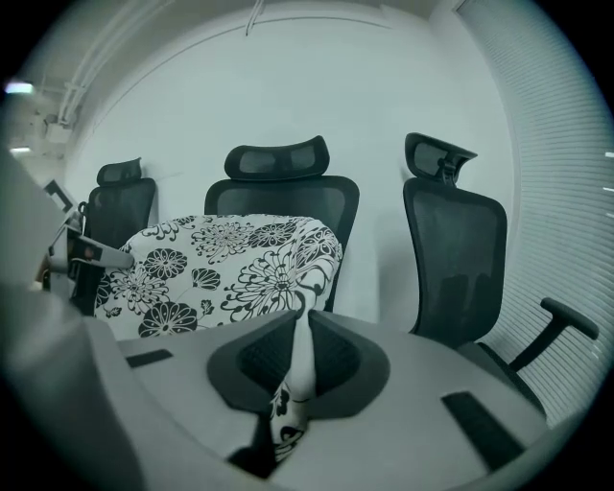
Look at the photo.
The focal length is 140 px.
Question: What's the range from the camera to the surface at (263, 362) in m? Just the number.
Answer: 0.062

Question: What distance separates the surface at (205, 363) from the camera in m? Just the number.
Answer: 0.041

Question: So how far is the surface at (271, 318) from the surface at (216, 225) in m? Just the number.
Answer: 0.172

